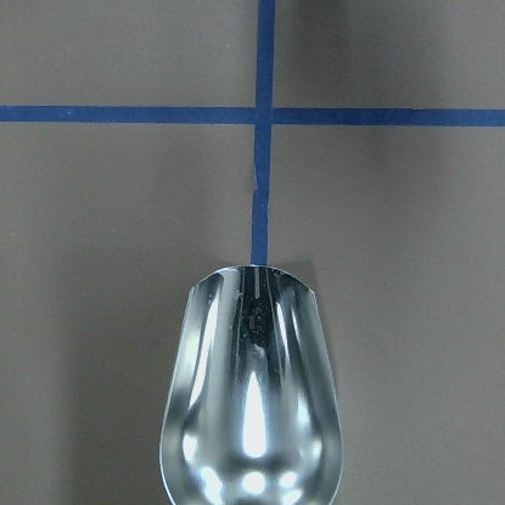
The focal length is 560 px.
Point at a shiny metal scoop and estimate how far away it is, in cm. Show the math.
Location: (251, 437)
Edge pixels: (168, 401), (336, 401)
Apparent size = 336 − 168 = 168 px
True size ≈ 9.2 cm
Distance from the camera = focal length × true size ÷ apparent size = 560 × 9.2 ÷ 168 = 30.7 cm
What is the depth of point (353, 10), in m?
0.328
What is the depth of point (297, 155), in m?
0.331
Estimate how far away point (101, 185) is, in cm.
34.1
